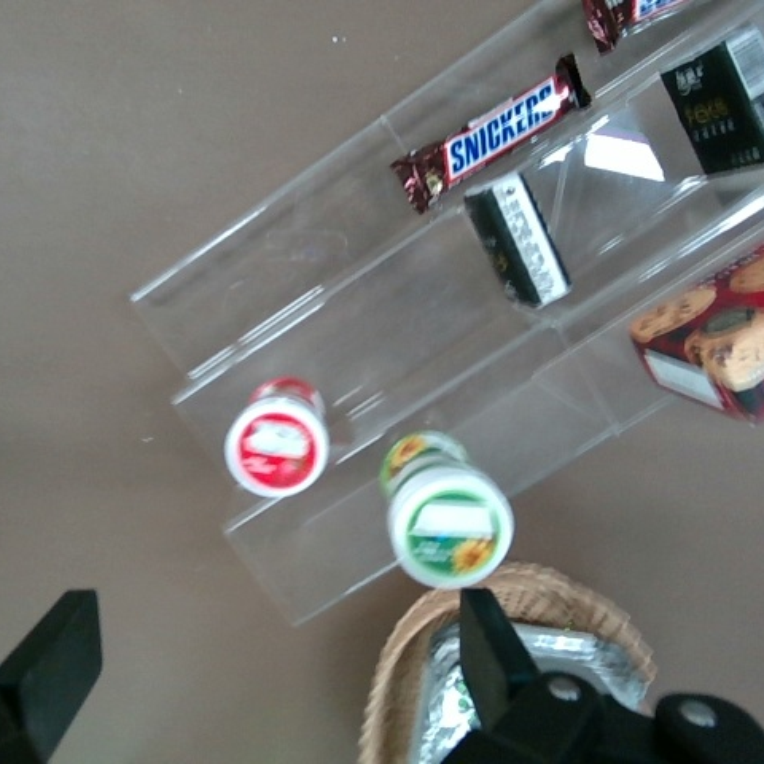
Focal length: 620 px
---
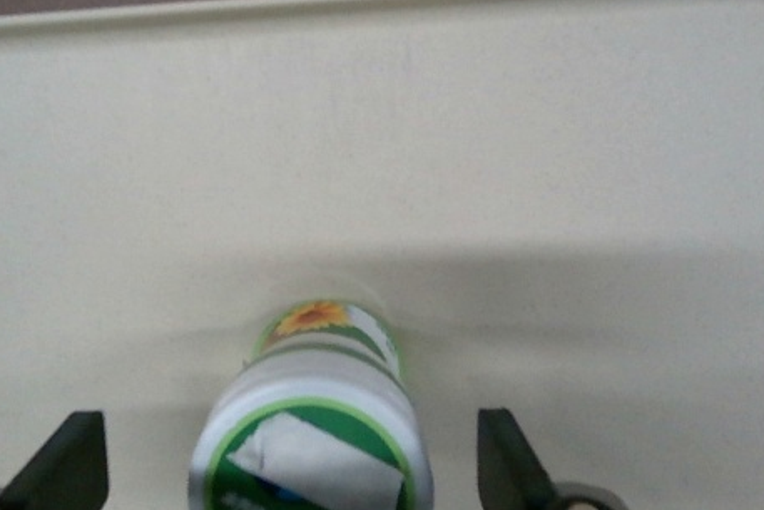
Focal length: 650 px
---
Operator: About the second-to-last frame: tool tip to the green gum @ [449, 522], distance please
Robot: 0.143 metres.
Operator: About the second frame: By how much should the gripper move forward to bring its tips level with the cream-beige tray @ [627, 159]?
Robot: 0.071 metres.
